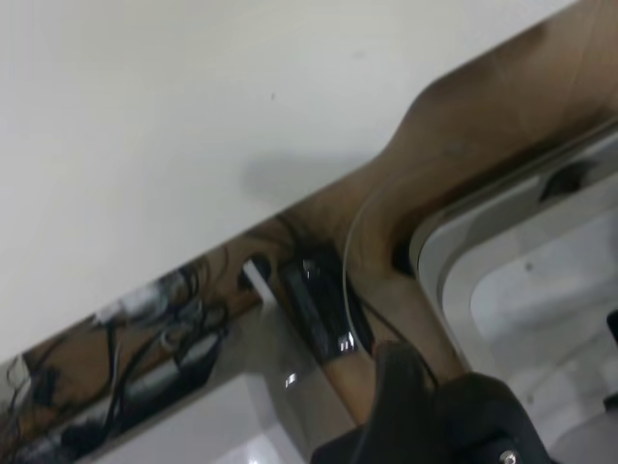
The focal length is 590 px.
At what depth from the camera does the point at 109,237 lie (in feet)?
1.272

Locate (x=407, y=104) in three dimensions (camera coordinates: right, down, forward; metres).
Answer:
(0.057, -0.083, 0.366)

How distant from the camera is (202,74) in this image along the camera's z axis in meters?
0.368

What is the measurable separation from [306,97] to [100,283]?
18.2 centimetres

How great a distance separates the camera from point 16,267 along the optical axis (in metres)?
0.393

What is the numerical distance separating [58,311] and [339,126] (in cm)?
22.2

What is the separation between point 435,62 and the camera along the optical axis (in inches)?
14.25

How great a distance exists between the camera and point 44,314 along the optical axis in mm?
398

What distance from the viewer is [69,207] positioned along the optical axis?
38.5 centimetres

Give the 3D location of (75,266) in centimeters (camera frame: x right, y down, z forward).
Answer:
(-15.8, 1.8, 39.2)

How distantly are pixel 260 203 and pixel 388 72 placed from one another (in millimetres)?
114

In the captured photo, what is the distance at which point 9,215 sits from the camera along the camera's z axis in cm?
38.7

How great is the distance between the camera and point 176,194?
381 mm

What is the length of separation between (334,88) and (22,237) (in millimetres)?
224

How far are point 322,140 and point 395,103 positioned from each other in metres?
0.051

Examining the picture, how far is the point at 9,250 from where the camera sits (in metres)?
0.391

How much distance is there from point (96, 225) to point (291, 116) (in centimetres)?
14.5

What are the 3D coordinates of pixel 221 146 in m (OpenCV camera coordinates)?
(-0.059, -0.059, 0.375)
